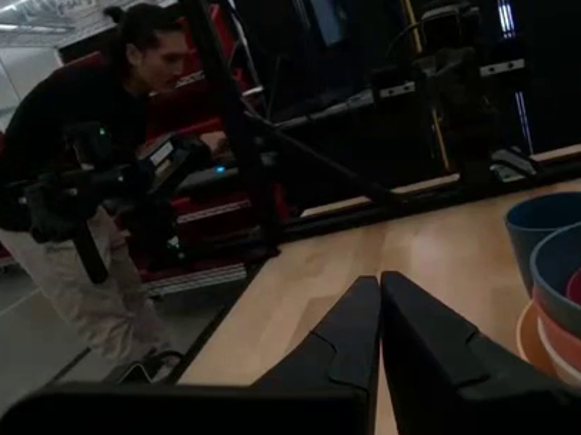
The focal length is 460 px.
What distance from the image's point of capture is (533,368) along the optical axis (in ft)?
0.20

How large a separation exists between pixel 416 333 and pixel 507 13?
276.3 centimetres

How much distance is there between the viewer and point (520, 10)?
92.37 inches

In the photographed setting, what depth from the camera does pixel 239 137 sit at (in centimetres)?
78.1

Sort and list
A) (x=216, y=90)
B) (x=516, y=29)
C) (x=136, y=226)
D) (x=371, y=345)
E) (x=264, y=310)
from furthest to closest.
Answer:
(x=516, y=29), (x=136, y=226), (x=216, y=90), (x=264, y=310), (x=371, y=345)

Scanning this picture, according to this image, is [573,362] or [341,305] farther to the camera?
[573,362]

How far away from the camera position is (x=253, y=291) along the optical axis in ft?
2.22

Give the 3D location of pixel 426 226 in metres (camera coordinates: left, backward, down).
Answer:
(-0.208, -0.695, 0.013)

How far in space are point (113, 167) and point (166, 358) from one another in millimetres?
375

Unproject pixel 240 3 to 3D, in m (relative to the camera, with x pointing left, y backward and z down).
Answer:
(0.251, -2.387, -1.094)

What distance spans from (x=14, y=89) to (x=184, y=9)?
14.175 feet

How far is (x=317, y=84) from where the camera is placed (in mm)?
1323

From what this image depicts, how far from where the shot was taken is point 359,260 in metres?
0.66

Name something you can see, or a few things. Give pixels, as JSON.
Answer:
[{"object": "person", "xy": [69, 114]}]

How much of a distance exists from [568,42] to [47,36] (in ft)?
13.00

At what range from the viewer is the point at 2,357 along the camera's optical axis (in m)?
2.94

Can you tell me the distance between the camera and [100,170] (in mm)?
790

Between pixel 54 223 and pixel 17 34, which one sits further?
pixel 17 34
